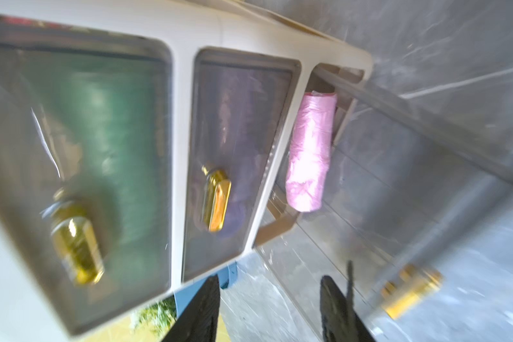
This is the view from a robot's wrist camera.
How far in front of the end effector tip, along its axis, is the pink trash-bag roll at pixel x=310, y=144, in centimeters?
12.0 centimeters
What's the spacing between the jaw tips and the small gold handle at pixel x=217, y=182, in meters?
0.071 meters
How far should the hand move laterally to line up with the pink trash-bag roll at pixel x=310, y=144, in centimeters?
4.1 centimeters right
